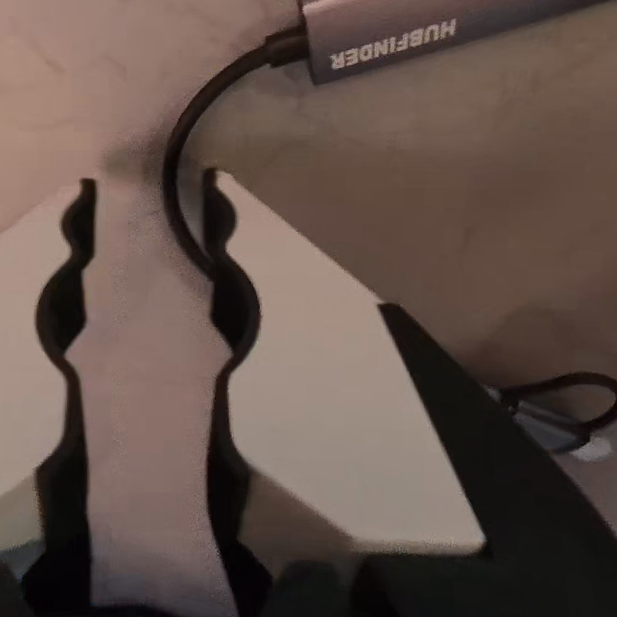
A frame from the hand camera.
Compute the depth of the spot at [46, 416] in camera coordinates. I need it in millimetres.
72
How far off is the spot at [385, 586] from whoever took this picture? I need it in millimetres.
66
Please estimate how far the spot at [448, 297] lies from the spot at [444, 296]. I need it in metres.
0.001
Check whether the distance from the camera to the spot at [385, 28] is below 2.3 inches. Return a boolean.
False
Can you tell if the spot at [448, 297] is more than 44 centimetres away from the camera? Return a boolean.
False
